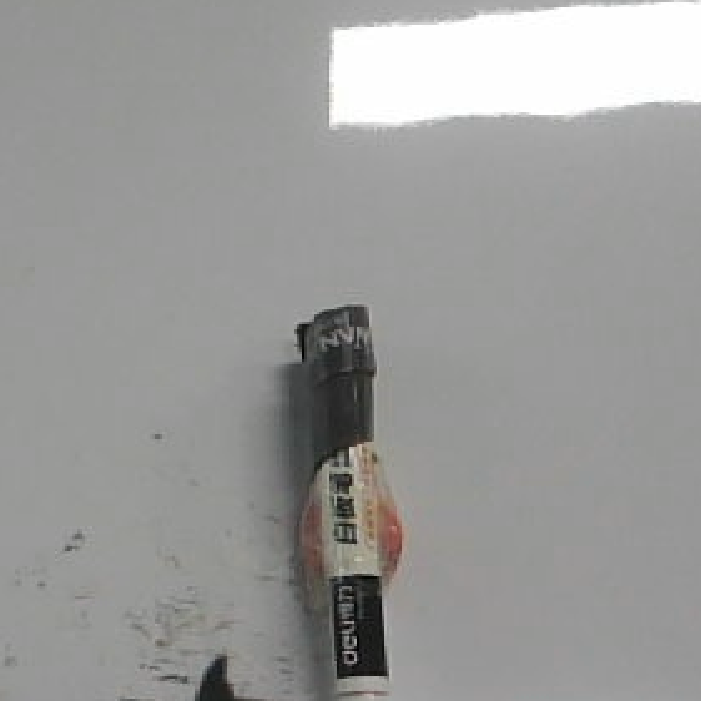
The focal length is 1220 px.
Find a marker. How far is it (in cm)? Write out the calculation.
Location: (352, 535)
Opposite edges: (302, 557), (401, 545)
Size in the image = sqrt((401 - 302)^2 + (557 - 545)^2) = 100 px
Real size: about 2.9 cm
Depth = focal length * real size / size in the image = 1220 * 2.9 / 100 = 35.4 cm
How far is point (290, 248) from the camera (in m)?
0.387
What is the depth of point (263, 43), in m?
0.403
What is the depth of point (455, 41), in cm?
40.3
